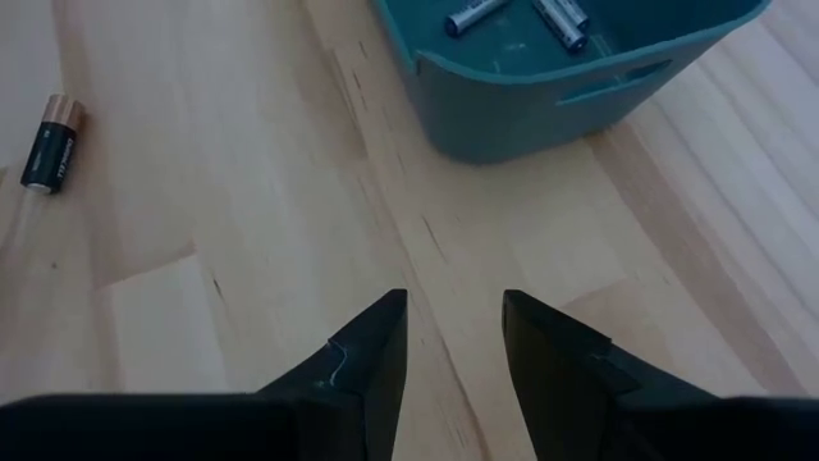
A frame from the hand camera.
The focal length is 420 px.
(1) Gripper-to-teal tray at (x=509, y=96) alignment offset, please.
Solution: Right by 0.022 m, up by 0.049 m.
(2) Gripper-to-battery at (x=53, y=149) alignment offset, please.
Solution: Left by 0.183 m, up by 0.024 m.
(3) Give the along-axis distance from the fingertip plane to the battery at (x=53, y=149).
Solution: 0.102 m.
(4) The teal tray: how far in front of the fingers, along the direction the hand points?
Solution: 0.054 m.
